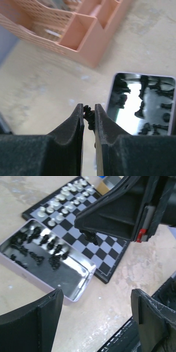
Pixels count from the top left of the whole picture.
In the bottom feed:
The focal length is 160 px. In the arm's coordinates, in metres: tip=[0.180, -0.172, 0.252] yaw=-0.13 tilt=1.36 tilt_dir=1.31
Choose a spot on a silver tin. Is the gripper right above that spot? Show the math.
Silver tin: at (24, 273)
Going straight down, the gripper lands at: (46, 324)
Gap right in the image ≈ -0.066 m
Gap up in the image ≈ 0.089 m
Image right, in the arm's axes = (cos(yaw), sin(yaw)) = (cos(-0.13), sin(-0.13)) = (0.992, -0.130)
Image up, in the arm's axes = (-sin(yaw), cos(yaw)) = (0.130, 0.992)
Move = gap right × image right + gap up × image up = -0.066 × (0.992, -0.130) + 0.089 × (0.130, 0.992) = (-0.054, 0.097) m
New position = tip + move = (0.180, -0.172) + (-0.054, 0.097) = (0.126, -0.075) m
Distance to move = √((-0.054)² + 0.097²) = 0.111 m
Lined up (within 0.02 m)? 0.111 ≥ 0.02, so no
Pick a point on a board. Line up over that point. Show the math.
Board: at (96, 252)
Going straight down, the gripper lands at: (46, 324)
Gap right in the image ≈ 0.101 m
Gap up in the image ≈ 0.202 m
Image right, in the arm's axes = (cos(yaw), sin(yaw)) = (cos(-0.13), sin(-0.13)) = (0.992, -0.130)
Image up, in the arm's axes = (-sin(yaw), cos(yaw)) = (0.130, 0.992)
Move = gap right × image right + gap up × image up = 0.101 × (0.992, -0.130) + 0.202 × (0.130, 0.992) = (0.126, 0.187) m
New position = tip + move = (0.180, -0.172) + (0.126, 0.187) = (0.306, 0.015) m
Distance to move = √(0.126² + 0.187²) = 0.225 m
Lined up already (within 0.02 m)? 0.225 ≥ 0.02, so no
